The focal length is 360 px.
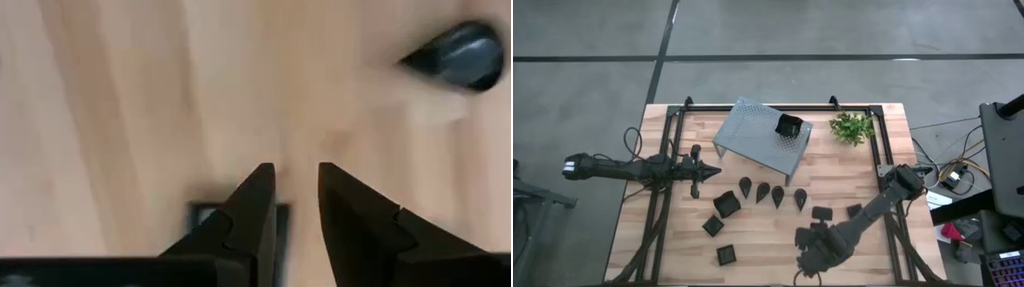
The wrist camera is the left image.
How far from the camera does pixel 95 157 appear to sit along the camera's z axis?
204 mm

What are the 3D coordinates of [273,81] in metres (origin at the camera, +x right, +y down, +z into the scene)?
(0.011, -0.037, 0.214)

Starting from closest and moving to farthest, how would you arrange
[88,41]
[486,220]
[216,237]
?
[216,237], [88,41], [486,220]

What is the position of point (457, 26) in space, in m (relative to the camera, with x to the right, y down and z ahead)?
(0.134, -0.078, 0.228)

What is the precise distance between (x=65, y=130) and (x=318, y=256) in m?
0.172

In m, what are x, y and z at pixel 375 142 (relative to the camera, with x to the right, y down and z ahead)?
(0.079, -0.001, 0.233)

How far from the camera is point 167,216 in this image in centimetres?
21.8

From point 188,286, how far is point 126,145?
18.5 centimetres

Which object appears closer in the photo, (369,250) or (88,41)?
(369,250)

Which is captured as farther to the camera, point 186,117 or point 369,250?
point 186,117

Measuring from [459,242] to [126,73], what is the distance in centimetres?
18.2

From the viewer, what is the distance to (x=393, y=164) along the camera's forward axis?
0.239m

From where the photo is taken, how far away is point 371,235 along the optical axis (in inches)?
2.71

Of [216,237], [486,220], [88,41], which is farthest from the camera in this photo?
[486,220]

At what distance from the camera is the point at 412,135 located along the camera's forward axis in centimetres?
23.7

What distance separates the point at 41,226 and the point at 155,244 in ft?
0.204

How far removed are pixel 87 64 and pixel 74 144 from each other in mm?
44

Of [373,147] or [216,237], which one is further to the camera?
[373,147]

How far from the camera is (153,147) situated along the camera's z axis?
8.22 inches

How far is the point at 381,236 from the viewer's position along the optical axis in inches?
2.58

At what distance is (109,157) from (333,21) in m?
0.153

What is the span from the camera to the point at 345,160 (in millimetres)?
232

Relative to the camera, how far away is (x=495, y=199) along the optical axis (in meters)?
0.254
